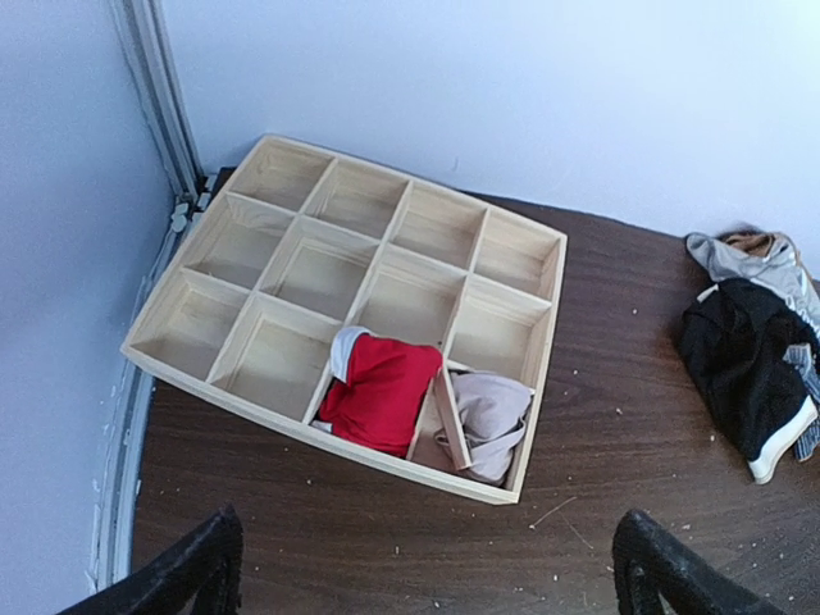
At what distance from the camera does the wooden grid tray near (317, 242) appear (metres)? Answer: about 0.398 m
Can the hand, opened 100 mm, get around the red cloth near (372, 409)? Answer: yes
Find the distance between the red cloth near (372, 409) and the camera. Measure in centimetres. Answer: about 30.6 cm
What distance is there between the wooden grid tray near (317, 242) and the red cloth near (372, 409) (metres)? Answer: about 0.178 m
